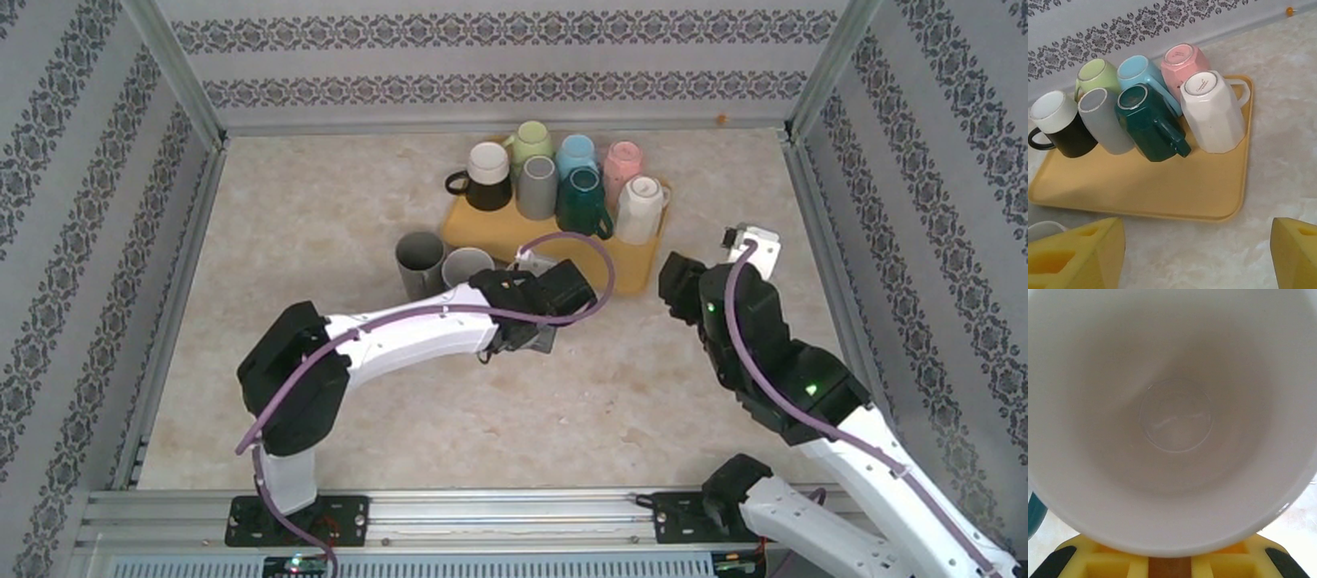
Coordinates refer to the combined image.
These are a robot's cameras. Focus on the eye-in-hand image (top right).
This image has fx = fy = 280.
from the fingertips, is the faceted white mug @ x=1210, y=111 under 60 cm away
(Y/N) Y.
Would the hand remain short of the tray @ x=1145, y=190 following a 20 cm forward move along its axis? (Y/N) Y.
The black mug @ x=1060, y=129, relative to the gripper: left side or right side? Left, as far as I can tell.
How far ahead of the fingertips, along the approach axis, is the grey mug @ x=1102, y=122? The grey mug @ x=1102, y=122: 32.8 cm.
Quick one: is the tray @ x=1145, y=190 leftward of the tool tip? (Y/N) Y.
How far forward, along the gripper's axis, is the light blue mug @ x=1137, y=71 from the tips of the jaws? Estimated 37.1 cm.
